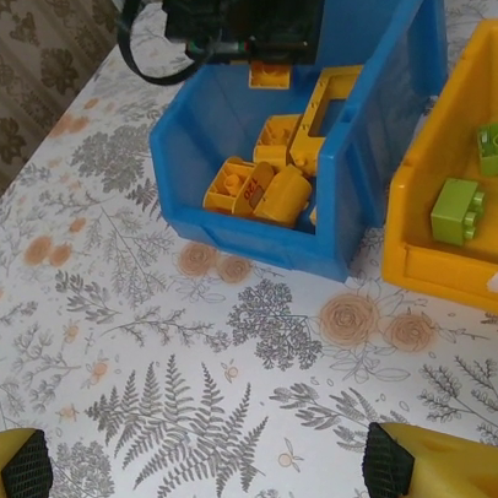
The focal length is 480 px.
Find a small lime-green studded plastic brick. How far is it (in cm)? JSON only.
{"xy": [458, 210], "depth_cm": 30.1}
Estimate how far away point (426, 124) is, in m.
0.291
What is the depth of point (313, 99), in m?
0.410
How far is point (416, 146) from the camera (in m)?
0.286
